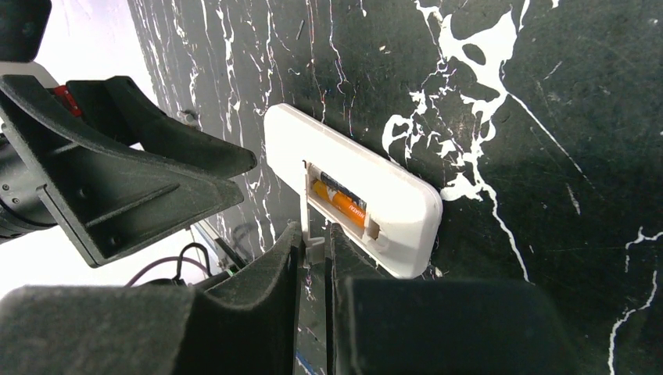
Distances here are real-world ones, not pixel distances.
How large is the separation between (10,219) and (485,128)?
0.26 metres

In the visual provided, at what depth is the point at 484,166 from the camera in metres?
0.12

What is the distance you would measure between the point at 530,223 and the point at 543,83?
0.05m

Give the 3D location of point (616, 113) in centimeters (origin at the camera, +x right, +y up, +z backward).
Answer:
(7.3, 2.0, -8.6)

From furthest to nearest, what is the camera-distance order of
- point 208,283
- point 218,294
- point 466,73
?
point 208,283 → point 466,73 → point 218,294

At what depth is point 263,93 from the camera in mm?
246

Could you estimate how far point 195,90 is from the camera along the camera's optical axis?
0.38 m

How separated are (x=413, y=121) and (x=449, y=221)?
0.04 m

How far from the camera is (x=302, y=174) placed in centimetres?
18.3

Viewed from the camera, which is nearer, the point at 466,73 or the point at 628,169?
the point at 628,169

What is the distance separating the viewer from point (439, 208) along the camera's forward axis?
13.7cm

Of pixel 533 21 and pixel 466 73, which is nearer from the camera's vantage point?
pixel 533 21

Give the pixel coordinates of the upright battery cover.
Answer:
(304,205)

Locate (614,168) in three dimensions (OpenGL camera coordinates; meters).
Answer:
(0.076, 0.006, -0.090)

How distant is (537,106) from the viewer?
0.10 meters

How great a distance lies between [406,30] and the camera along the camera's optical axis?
130 mm

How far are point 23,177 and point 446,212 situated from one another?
0.23 meters

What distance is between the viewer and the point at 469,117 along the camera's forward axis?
0.394ft
